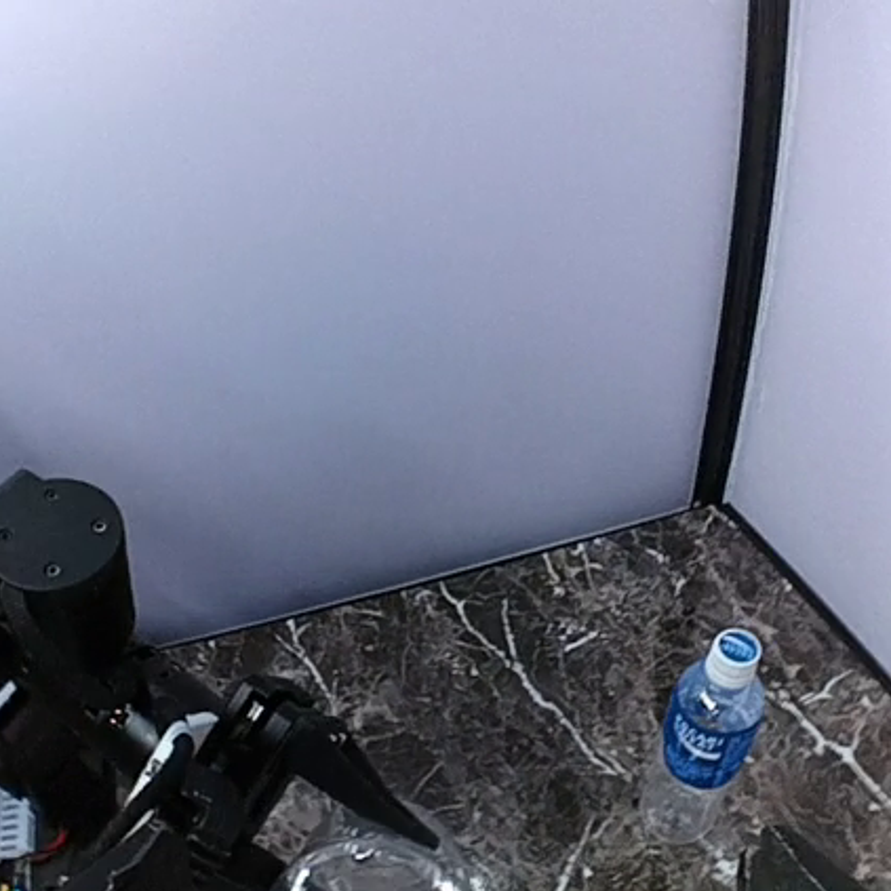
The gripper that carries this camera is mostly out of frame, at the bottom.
The white cap at pixel x=736, y=651 sideways from the fingers: how far, in millimeters? Answer: right by 158
Distance from the end of the fingers to the bottle at pixel x=713, y=717, please. [millimeters] Number only. Answer: 363
Would you say the blue label at pixel x=704, y=759 is left or right of the gripper? Answer: right
By how much should the gripper move forward to bring its tips level with the blue label at pixel x=704, y=759, in millimeters? Number only. Answer: 253
Along the direction of approach, how far does the white cap at pixel x=736, y=651 lie ahead of the tips, in millimeters? Number only. Answer: 262
